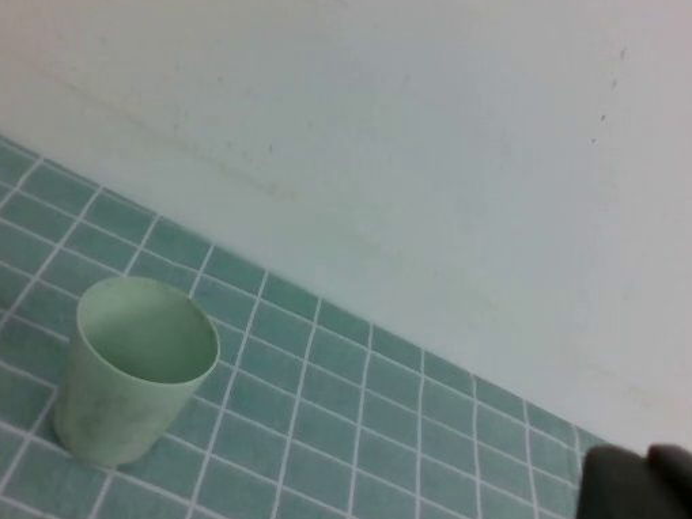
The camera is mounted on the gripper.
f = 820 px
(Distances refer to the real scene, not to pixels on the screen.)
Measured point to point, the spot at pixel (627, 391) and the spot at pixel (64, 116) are 51.9 cm apart.
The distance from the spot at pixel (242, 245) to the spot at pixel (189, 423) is 20.2 cm.
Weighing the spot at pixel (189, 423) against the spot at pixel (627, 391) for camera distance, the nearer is the spot at pixel (189, 423).
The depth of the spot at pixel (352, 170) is 63.4 cm.
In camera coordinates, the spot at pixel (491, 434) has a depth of 67.0 cm.
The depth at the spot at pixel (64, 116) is 63.6 cm.
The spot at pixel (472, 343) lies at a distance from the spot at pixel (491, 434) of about 8.1 cm.
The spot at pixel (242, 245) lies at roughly 68.2 cm from the camera.
